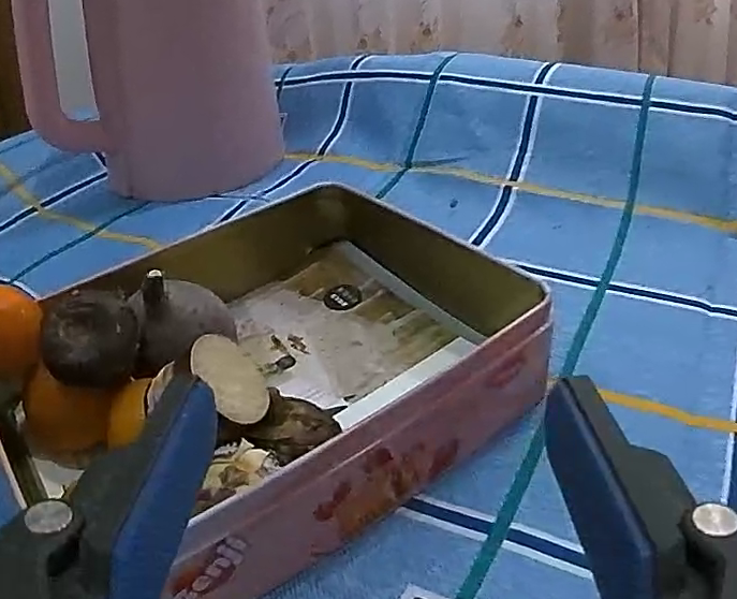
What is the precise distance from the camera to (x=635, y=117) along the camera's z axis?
38.8 centimetres

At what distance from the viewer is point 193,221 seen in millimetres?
411

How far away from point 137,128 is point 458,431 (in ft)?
1.043

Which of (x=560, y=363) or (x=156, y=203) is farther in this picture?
(x=156, y=203)

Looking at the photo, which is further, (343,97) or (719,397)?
(343,97)

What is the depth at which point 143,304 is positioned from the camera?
246 mm

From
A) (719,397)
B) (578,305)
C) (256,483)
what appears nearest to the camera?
(256,483)

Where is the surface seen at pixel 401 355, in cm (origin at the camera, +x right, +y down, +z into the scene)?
(1.5, 2.5, 28.9)

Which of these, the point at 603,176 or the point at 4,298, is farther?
the point at 603,176

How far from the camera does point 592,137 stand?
0.397 meters

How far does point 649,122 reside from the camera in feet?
1.253

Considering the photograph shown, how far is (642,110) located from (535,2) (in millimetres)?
969

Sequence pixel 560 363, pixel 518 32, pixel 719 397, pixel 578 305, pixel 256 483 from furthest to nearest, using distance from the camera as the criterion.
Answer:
pixel 518 32 → pixel 578 305 → pixel 560 363 → pixel 719 397 → pixel 256 483

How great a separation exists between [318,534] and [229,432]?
0.044 m

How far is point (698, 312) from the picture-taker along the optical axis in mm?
291

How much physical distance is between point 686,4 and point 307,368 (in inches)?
61.76

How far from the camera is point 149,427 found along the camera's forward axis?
10.3cm

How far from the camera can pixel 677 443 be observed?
0.229m

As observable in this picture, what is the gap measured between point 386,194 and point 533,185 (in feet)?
0.312

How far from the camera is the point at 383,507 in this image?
0.217m

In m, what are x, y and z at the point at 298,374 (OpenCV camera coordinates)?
(-0.030, 0.033, 0.285)

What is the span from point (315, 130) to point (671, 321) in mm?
321

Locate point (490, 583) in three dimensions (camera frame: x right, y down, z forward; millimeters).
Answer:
(38, 91, 193)
